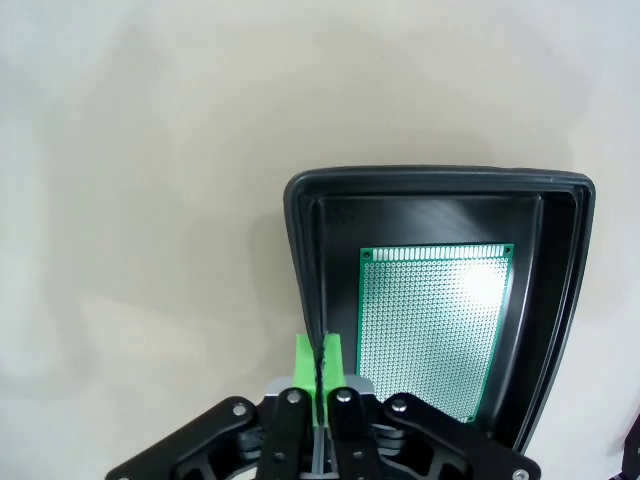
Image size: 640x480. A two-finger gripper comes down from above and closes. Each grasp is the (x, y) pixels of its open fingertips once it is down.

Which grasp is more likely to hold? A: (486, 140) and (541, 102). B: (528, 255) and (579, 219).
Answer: B

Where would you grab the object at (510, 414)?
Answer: [[521, 142], [528, 207]]

